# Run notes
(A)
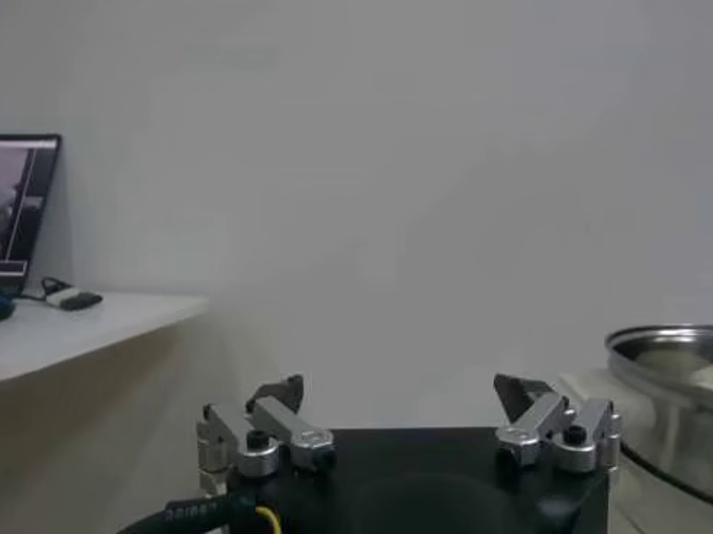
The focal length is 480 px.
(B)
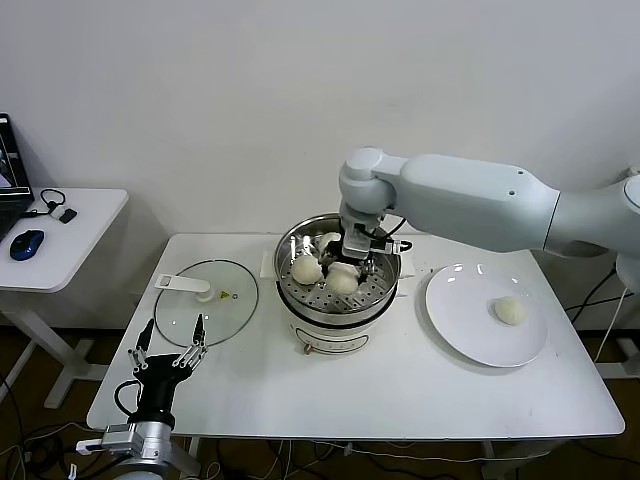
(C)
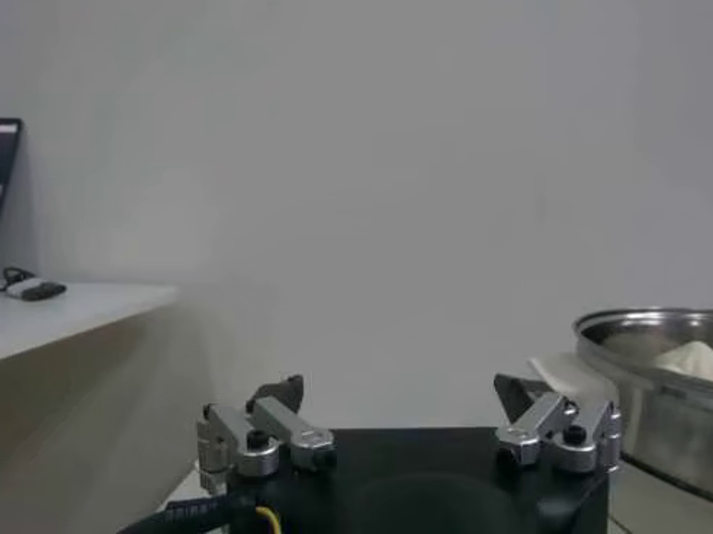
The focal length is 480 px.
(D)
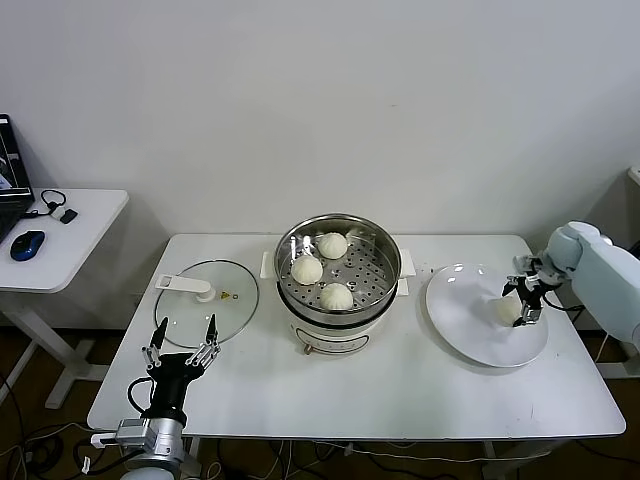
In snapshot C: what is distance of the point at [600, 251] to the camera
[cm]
~62.4 cm
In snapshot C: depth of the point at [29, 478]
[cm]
~75.7 cm
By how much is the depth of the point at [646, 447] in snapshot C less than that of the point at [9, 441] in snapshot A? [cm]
46.4 cm
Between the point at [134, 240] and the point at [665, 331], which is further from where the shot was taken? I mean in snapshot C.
the point at [134, 240]
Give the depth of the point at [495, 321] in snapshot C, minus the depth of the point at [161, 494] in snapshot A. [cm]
-10.1 cm
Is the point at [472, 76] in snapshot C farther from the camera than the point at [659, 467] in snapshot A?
yep
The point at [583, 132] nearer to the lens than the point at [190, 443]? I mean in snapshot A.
yep
